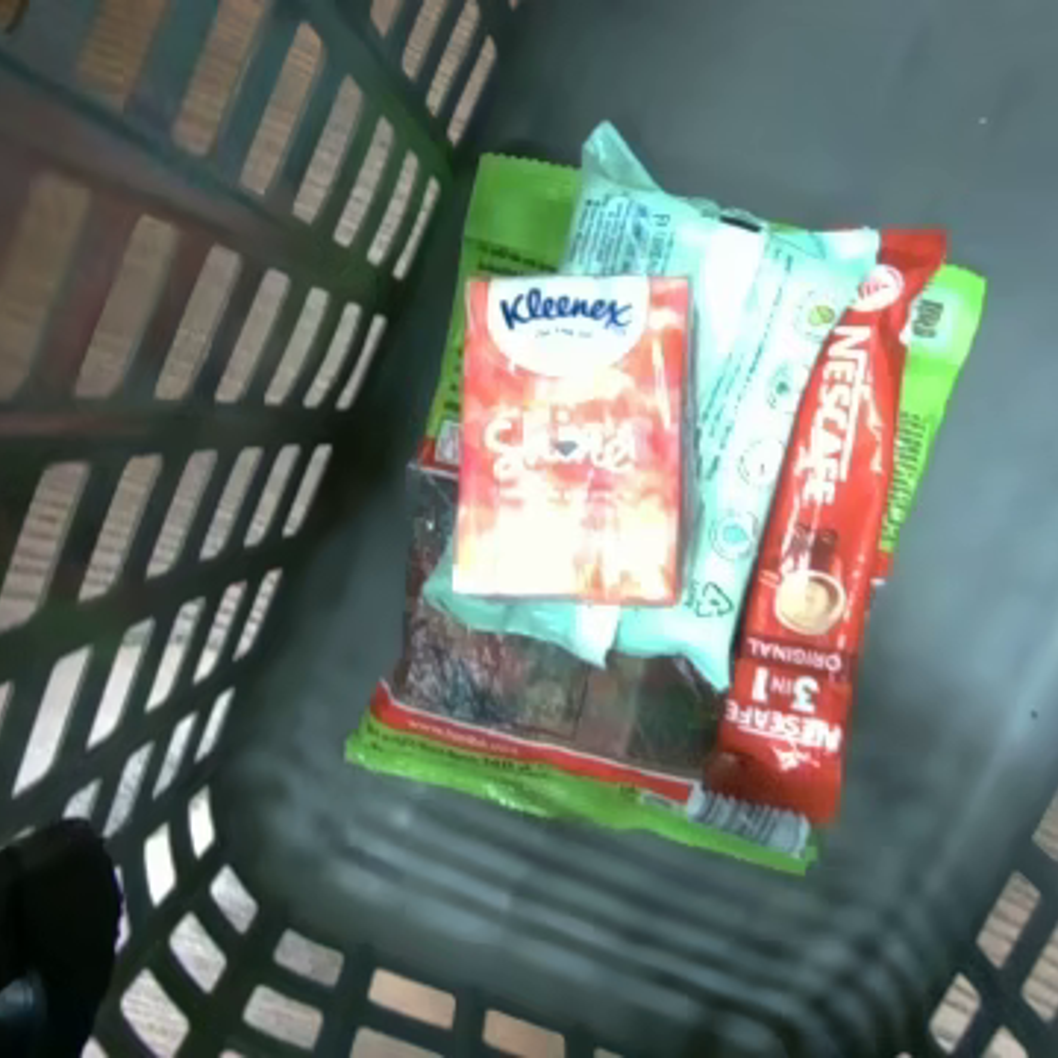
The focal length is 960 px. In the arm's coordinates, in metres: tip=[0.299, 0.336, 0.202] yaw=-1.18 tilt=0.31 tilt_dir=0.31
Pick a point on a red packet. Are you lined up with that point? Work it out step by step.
Red packet: at (571, 474)
Spot straight below the gripper: (579, 602)
Error right in the picture ≈ -0.002 m
Error up in the picture ≈ 0.029 m
Picture right, in the arm's axes = (cos(yaw), sin(yaw)) = (cos(-1.18), sin(-1.18)) = (0.381, -0.925)
Picture up, in the arm's axes = (-sin(yaw), cos(yaw)) = (0.925, 0.381)
Move = error right × picture right + error up × picture up = -0.002 × (0.381, -0.925) + 0.029 × (0.925, 0.381) = (0.026, 0.013) m
Goal = tip + move = (0.299, 0.336) + (0.026, 0.013) = (0.325, 0.349) m
Distance to move = √(0.026² + 0.013²) = 0.029 m
Lined up (within 0.02 m)? 0.029 ≥ 0.02, so no
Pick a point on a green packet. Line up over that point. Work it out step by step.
Green packet: at (565, 739)
Spot straight below the gripper: (579, 602)
Error right in the picture ≈ -0.004 m
Error up in the picture ≈ -0.046 m
Picture right, in the arm's axes = (cos(yaw), sin(yaw)) = (cos(-1.18), sin(-1.18)) = (0.381, -0.925)
Picture up, in the arm's axes = (-sin(yaw), cos(yaw)) = (0.925, 0.381)
Move = error right × picture right + error up × picture up = -0.004 × (0.381, -0.925) + (-0.046) × (0.925, 0.381) = (-0.044, -0.014) m
Goal = tip + move = (0.299, 0.336) + (-0.044, -0.014) = (0.255, 0.322) m
Distance to move = √((-0.044)² + (-0.014)²) = 0.046 m
Lined up before the move (within 0.02 m)? 0.046 ≥ 0.02, so no
